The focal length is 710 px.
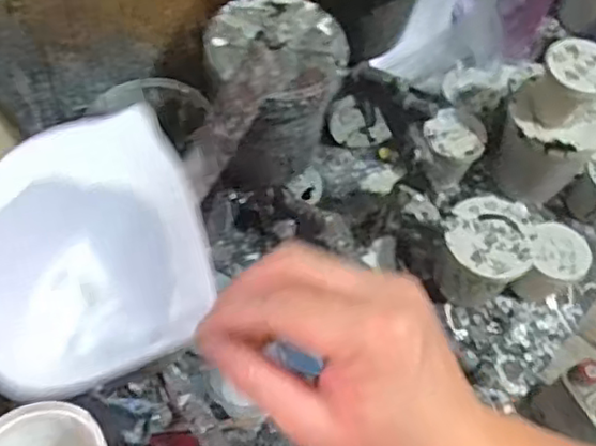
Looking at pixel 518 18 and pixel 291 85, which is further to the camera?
pixel 518 18

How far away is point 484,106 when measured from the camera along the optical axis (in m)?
0.83

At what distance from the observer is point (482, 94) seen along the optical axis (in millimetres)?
838

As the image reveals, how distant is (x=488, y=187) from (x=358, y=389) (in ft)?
2.10

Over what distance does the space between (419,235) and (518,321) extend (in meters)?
0.14

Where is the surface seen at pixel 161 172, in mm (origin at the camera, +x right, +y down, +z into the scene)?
(-64, -24, 332)

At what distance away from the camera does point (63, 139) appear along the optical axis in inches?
12.62

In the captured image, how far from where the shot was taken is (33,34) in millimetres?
613

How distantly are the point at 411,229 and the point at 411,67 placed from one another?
200mm

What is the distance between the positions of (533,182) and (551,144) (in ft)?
0.35

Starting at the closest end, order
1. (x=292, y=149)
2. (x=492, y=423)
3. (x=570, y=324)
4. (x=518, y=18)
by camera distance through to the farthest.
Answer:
(x=492, y=423)
(x=292, y=149)
(x=570, y=324)
(x=518, y=18)

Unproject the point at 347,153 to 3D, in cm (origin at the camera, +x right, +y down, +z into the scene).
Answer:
(5.9, -8.4, 85.9)

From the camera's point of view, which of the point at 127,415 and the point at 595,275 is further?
the point at 595,275

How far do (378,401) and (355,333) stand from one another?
2.8 cm

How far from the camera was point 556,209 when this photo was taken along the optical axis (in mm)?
840

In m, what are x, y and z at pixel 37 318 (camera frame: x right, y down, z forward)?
(-0.121, 0.044, 0.326)

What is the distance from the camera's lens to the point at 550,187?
2.759 feet

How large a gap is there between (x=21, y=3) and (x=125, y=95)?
15.0 centimetres

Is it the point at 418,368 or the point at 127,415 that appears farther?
the point at 127,415

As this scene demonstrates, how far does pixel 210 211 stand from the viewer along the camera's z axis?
0.79 m

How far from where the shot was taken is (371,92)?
682 millimetres

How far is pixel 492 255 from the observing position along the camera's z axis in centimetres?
70.2

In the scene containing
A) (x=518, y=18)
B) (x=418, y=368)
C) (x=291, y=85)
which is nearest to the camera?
(x=418, y=368)
